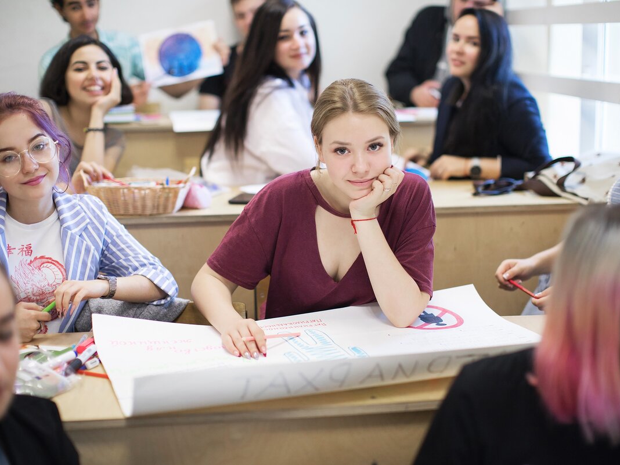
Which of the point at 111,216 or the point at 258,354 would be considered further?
the point at 111,216

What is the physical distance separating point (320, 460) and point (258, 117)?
181cm

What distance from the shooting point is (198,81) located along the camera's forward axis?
13.3ft

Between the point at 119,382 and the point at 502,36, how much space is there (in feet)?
7.63

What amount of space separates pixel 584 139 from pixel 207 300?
2258 millimetres

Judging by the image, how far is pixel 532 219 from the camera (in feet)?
7.89

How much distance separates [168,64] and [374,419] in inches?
112

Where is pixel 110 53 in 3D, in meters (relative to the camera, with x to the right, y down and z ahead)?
(-0.81, -0.72, 2.81)

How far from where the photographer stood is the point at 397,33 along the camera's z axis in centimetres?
448

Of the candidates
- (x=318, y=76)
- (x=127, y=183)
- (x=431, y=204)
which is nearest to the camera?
(x=431, y=204)

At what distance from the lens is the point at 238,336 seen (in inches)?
47.7

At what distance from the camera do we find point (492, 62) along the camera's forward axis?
2.84m

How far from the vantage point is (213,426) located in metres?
1.06

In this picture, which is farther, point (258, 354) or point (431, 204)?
point (431, 204)

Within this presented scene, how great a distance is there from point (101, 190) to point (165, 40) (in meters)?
1.49

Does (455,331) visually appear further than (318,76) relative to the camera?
No

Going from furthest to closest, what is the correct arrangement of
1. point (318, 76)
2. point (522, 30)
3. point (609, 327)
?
point (522, 30) > point (318, 76) > point (609, 327)

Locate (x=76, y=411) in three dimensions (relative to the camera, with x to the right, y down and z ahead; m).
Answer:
(-0.35, 0.27, 1.04)

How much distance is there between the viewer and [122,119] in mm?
3211

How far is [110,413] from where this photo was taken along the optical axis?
1.03m

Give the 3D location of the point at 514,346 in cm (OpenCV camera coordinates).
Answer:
(33, 18, 111)

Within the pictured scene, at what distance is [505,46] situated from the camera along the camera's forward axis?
288 cm

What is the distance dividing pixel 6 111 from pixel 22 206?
21 cm
